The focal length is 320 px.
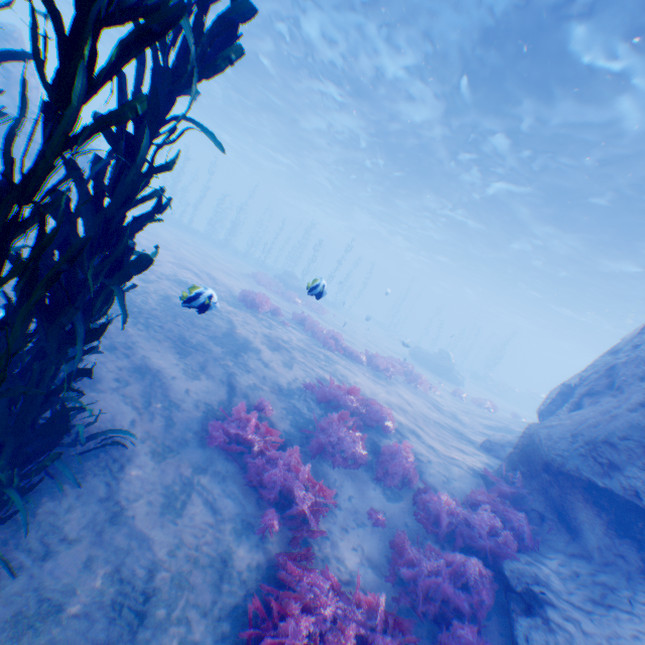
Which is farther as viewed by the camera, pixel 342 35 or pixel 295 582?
pixel 342 35

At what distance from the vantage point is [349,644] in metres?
3.92

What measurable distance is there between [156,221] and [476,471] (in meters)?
9.20

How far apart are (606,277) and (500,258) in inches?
370

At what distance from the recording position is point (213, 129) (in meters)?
42.2

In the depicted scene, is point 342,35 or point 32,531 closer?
point 32,531

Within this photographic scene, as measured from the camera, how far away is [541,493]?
700 cm

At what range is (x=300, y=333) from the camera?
1484cm

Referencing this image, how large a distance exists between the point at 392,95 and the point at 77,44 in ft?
62.1

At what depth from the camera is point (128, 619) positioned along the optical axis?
3.51 m

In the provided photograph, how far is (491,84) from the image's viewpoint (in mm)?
12992

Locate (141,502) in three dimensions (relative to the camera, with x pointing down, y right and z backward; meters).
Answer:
(2.60, -2.61, -4.66)

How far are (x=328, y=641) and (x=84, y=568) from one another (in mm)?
3000

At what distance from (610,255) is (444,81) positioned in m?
16.2

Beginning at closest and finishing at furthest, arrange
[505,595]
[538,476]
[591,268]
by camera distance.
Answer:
[505,595] < [538,476] < [591,268]

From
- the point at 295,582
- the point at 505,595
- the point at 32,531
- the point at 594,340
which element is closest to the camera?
the point at 32,531

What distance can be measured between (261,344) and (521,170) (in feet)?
55.4

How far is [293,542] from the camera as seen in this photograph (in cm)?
529

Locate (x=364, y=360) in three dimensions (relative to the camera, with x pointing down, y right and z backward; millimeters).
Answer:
(1773, 1963, -15133)

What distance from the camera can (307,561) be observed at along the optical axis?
196 inches

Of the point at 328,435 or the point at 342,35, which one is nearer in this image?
the point at 328,435

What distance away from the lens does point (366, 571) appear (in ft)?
18.0

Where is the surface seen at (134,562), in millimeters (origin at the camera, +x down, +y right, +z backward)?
(2984, -2334, -4004)
